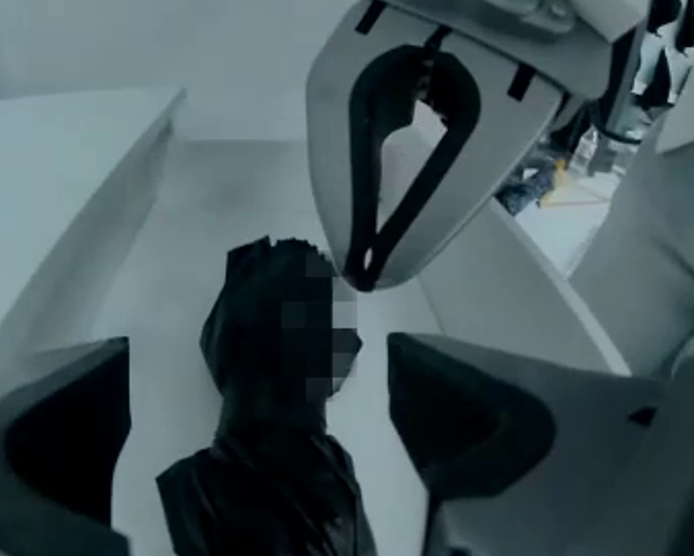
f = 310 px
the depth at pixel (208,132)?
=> roughly 0.497 m
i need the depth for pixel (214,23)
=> roughly 0.348 m
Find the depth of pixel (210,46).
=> roughly 0.374 m
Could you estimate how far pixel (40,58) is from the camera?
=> roughly 0.280 m
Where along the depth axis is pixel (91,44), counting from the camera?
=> roughly 0.301 m
